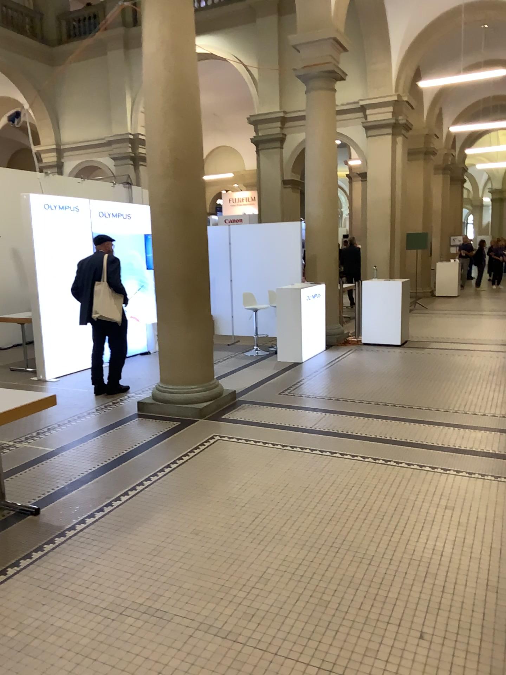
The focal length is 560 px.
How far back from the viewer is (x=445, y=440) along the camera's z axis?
14.0 ft

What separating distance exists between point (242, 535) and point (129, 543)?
0.60 metres

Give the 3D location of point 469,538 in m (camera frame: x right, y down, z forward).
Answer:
(1.12, 1.06, 2.93)

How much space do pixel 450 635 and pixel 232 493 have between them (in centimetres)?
163

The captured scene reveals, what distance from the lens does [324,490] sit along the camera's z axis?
3.56m

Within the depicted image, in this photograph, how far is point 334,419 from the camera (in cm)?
477

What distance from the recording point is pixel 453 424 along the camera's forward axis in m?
4.52

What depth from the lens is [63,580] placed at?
2664 millimetres

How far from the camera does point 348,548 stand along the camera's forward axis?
286 cm

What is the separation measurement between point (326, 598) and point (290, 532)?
596 millimetres

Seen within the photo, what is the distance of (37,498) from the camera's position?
11.6 ft

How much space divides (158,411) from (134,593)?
2.50 meters

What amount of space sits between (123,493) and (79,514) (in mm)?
344

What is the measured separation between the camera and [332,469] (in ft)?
12.7

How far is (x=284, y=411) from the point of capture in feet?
16.4

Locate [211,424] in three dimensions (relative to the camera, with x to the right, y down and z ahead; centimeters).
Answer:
(-37, 77, 482)

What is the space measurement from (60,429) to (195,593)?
2738 mm

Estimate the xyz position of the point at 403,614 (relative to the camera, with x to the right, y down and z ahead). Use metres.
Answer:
(0.62, 1.17, 2.34)
